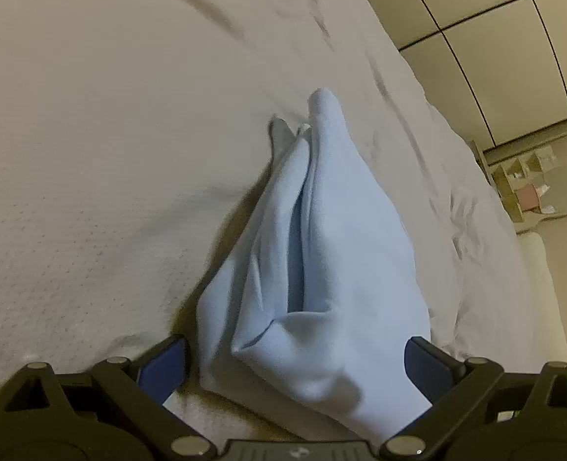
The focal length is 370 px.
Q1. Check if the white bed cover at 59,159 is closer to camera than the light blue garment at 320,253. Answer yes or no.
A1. Yes.

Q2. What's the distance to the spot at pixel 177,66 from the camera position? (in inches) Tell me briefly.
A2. Roughly 7.9 in.

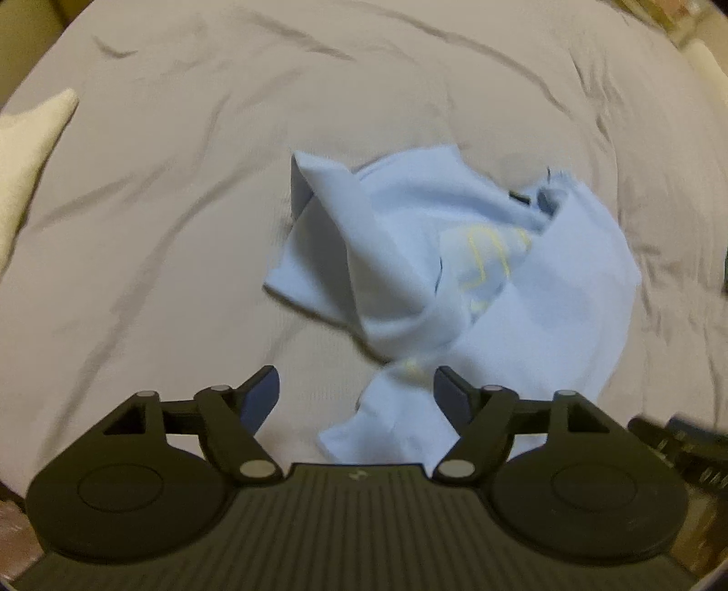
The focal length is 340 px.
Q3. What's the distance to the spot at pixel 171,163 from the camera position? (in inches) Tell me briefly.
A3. Roughly 12.7 in.

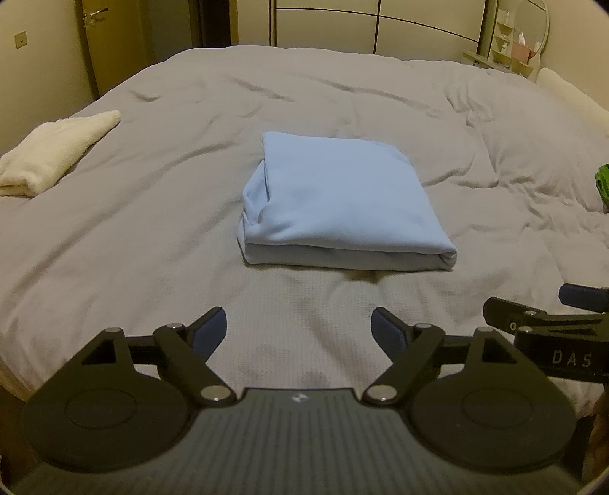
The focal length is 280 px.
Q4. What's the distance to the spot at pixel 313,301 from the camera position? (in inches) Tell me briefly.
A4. Roughly 10.3 in.

